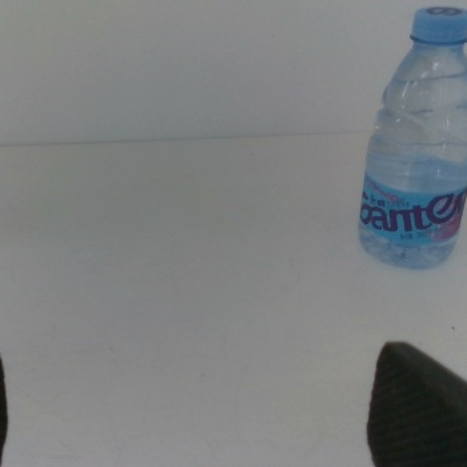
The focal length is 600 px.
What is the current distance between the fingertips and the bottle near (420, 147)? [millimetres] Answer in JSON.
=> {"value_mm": 305}
